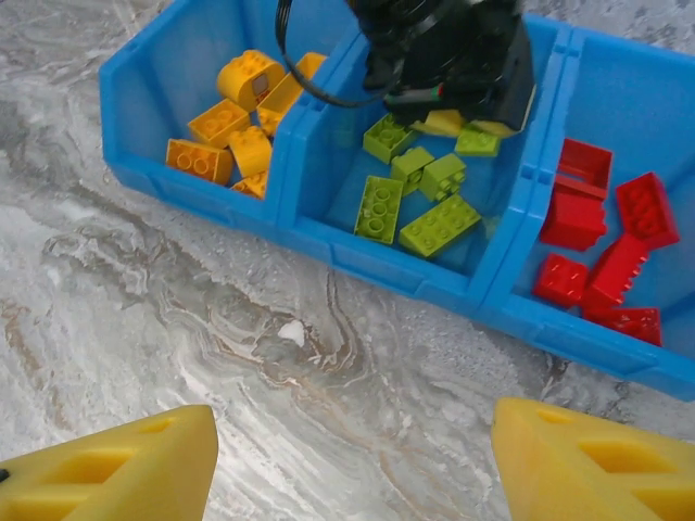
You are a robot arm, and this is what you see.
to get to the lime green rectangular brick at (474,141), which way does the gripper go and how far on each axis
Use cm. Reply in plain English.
9.6 cm to the right, 1.6 cm up and 26.5 cm forward, relative to the hand.
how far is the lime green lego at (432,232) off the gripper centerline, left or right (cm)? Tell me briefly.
Close to 6.8 cm to the right.
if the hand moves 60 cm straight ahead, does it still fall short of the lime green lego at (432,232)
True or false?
False
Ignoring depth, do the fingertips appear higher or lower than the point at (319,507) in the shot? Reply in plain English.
In the shot, the fingertips appear higher than the point at (319,507).
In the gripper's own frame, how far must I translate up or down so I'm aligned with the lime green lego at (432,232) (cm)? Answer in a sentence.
For the arm to point straight at the lime green lego at (432,232), its up/down shift in the gripper frame is 5.4 cm down.
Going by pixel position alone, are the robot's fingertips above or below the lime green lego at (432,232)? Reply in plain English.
In the photo, the robot's fingertips are below the lime green lego at (432,232).
